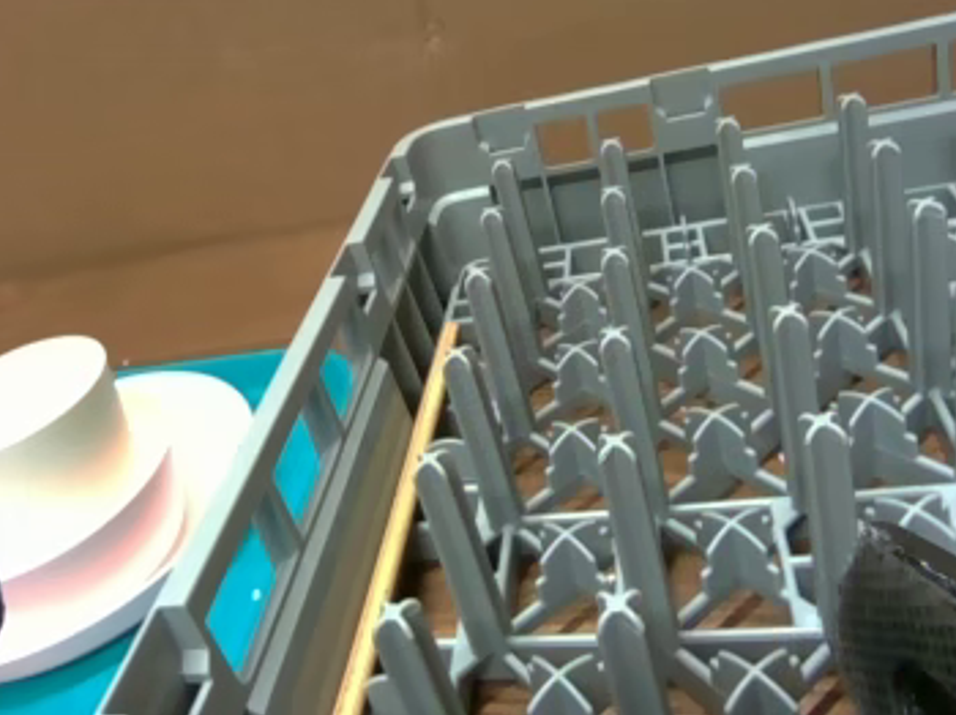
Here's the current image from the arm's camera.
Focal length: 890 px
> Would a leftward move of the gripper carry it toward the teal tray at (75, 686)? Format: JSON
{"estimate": true}
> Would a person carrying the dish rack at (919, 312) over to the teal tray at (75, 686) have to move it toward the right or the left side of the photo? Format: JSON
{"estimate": "left"}
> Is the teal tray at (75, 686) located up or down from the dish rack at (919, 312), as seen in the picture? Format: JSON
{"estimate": "down"}
